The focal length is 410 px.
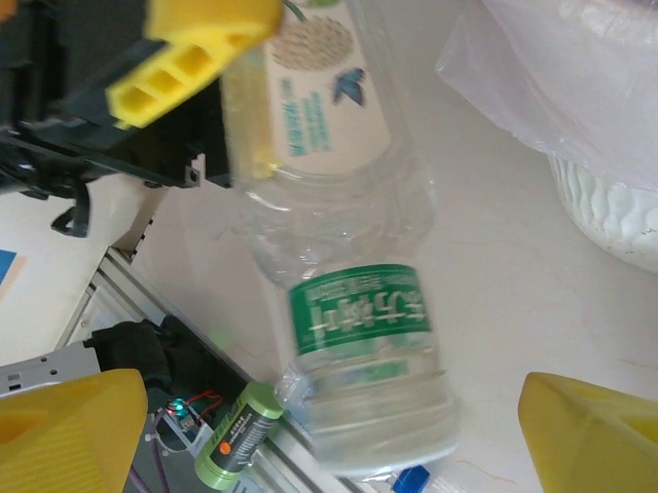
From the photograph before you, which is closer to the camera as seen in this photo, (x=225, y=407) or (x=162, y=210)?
(x=225, y=407)

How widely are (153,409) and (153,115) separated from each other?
0.402 metres

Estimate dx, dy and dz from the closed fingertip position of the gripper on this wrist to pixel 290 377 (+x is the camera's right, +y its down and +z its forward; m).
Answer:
(-0.038, 0.097, 0.308)

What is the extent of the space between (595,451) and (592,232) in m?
0.304

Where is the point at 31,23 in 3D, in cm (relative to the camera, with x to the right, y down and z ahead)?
(-9.7, -7.4, 13.2)

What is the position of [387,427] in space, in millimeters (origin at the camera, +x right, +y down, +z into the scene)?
(14, 43, 96)

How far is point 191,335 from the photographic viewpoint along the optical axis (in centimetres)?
54.6

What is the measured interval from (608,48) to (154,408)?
1.595 ft

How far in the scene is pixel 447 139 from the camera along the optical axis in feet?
1.436

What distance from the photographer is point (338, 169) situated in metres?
0.110

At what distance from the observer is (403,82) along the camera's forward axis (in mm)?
484

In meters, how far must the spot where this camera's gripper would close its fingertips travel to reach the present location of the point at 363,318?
0.018

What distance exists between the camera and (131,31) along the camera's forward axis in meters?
0.119

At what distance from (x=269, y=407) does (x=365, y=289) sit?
0.369m

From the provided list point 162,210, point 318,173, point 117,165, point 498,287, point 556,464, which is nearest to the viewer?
point 556,464

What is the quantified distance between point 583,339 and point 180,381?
41.1 centimetres

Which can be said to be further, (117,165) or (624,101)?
(117,165)

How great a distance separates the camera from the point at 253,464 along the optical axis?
45.9 centimetres

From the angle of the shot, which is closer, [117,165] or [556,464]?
[556,464]

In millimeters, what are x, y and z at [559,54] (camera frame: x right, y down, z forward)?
(75, -62, 129)

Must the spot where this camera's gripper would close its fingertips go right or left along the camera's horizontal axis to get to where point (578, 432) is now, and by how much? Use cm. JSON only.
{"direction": "right", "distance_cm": 4.5}

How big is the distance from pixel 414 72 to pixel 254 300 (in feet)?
1.120

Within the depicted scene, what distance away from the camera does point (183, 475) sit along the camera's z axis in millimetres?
511

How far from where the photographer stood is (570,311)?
0.343 meters

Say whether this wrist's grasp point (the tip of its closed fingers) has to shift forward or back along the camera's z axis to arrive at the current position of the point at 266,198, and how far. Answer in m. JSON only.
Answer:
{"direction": "forward", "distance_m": 0.019}

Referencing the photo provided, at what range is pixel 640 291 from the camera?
0.323 meters

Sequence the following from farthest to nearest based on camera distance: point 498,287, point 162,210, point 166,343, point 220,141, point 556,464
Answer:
point 162,210
point 166,343
point 498,287
point 220,141
point 556,464
